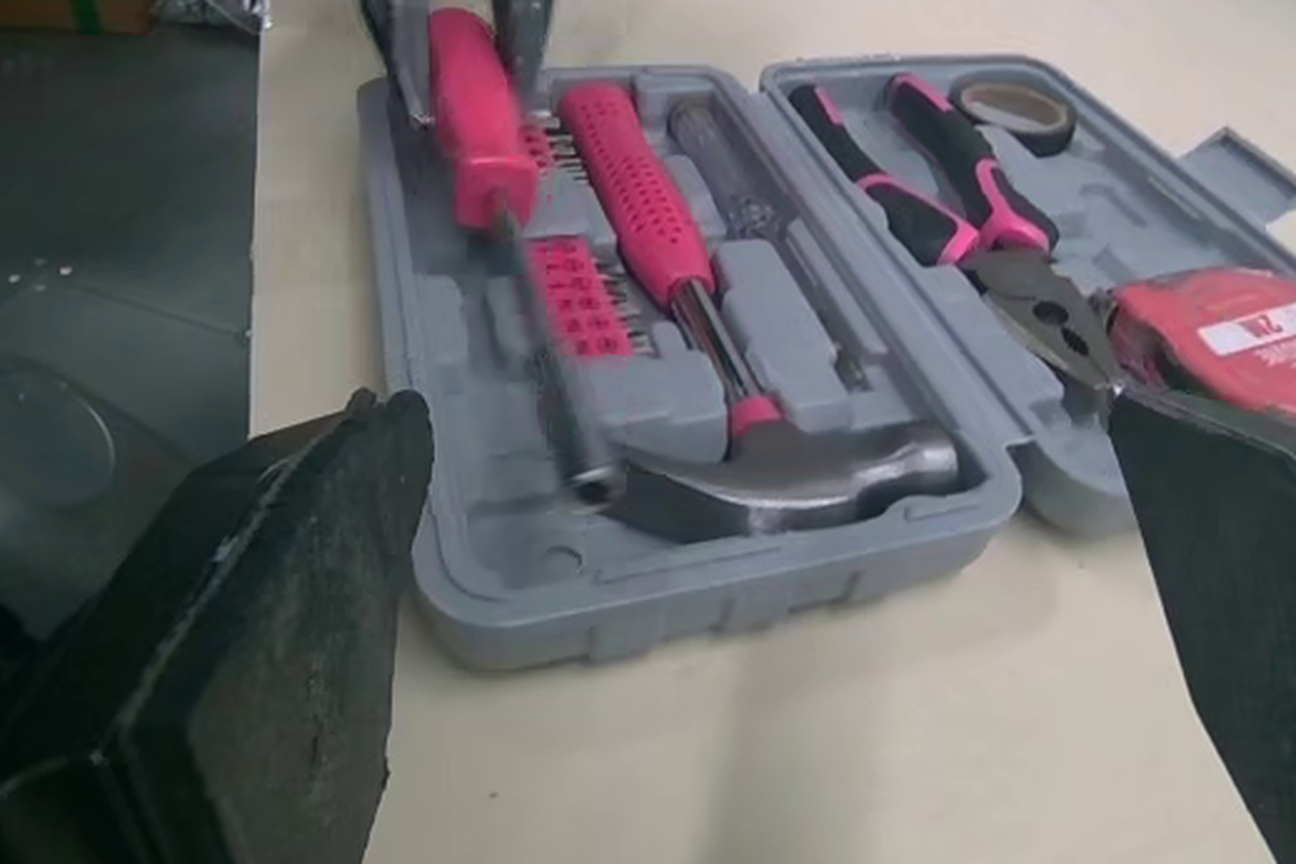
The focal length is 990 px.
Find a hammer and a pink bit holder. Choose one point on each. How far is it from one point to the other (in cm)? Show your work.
Hammer: at (782, 465), depth ≈ 20.5 cm
Pink bit holder: at (578, 295), depth ≈ 23.6 cm
Difference in the image plane ≈ 5.9 cm
Depth difference = 23.6 - 20.5 = 3.1 cm
Total distance = sqrt(difference in the image plane^2 + depth difference^2) = sqrt(5.9^2 + 3.1^2) = 6.7 cm
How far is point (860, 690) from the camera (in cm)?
18.7
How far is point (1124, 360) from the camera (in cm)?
26.0
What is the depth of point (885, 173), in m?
0.305
